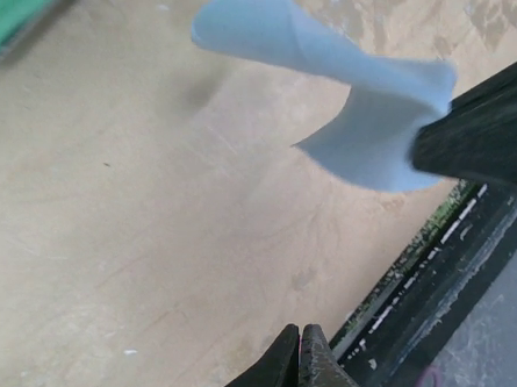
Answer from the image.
how far ahead along the gripper direction is the light-blue cloth located at (397, 95) Around 3.9 centimeters
